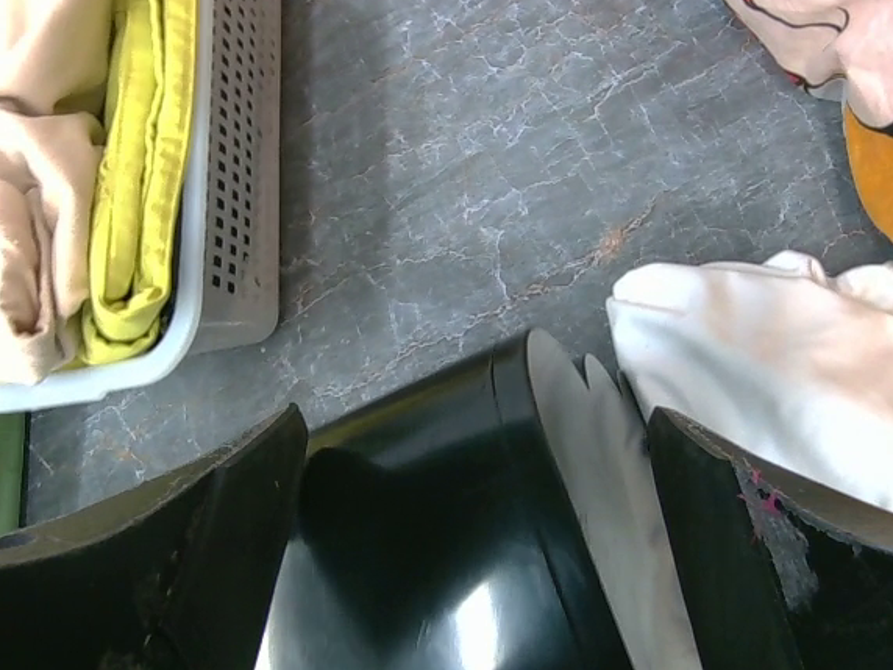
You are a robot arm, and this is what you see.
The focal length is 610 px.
The tan cloth @ (47,10) or the white basket @ (225,308): which one is nearer the fingertips?

The white basket.

Would moving the gripper 91 millimetres in its pointing direction leave it still before the yellow cloth @ (152,69)? True or false?

True.

left/right distance from the fingertips to the yellow cloth @ (152,69)
A rough figure will do. Spell it out.

Left one hundred fifty-four millimetres.

